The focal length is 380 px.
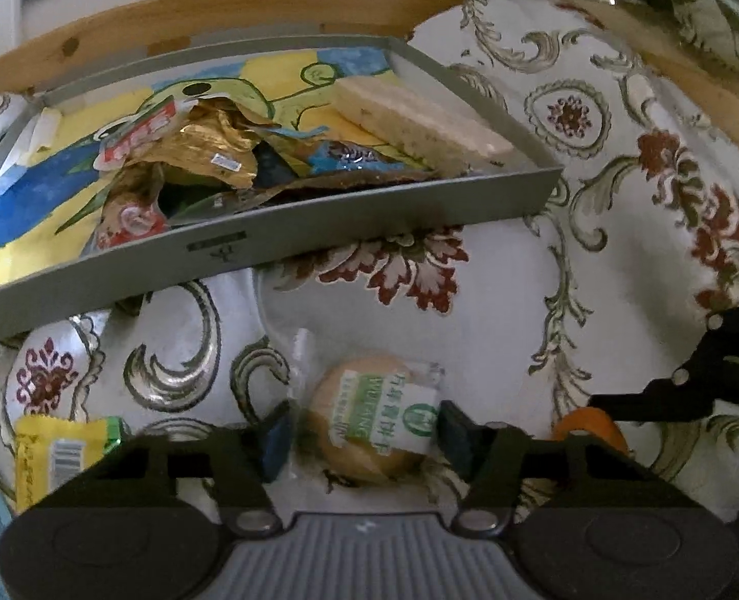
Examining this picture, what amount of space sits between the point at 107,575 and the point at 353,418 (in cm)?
10.5

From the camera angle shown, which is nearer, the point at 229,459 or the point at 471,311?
the point at 229,459

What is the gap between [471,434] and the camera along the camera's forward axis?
4.03 inches

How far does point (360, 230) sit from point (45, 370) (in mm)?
163

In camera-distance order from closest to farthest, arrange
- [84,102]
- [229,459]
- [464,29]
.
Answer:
[229,459] < [84,102] < [464,29]

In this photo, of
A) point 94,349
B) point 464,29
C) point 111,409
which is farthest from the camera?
point 464,29

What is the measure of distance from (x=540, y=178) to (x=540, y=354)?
0.09 m

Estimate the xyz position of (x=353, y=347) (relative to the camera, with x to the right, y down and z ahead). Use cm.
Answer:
(-0.7, 2.0, 15.8)

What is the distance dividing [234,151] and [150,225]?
5.8 cm

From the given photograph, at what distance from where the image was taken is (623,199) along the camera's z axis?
18.8 centimetres

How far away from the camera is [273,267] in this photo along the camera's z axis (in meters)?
0.17

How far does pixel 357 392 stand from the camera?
139 mm

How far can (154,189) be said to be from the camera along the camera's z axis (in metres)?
0.15

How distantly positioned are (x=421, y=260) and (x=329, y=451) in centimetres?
9.5

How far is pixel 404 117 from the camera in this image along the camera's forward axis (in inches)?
8.03

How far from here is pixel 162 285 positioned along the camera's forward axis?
5.74 inches

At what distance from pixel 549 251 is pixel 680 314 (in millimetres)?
87

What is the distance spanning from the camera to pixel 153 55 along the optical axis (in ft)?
0.82

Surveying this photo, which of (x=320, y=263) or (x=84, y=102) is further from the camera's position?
(x=84, y=102)

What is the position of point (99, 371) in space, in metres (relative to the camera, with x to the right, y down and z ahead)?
(-0.114, 0.029, 0.128)

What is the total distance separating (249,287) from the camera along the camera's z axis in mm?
157

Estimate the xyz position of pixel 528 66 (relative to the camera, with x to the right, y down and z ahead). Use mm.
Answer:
(136, -203, 260)
